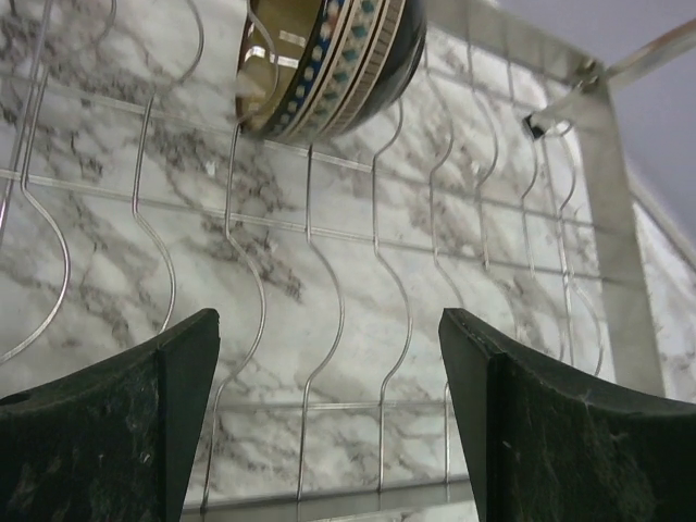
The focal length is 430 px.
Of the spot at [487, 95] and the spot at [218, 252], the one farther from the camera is the spot at [487, 95].
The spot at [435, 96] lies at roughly 33.8 cm from the camera.
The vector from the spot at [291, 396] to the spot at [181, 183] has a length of 13.0 cm.
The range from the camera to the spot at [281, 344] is 23.5 cm.
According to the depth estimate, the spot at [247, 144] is 25.4 cm from the camera.
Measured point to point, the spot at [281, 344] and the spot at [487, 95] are 28.0 cm apart.
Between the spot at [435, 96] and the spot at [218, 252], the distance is 21.6 cm.
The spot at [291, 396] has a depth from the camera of 23.1 cm.
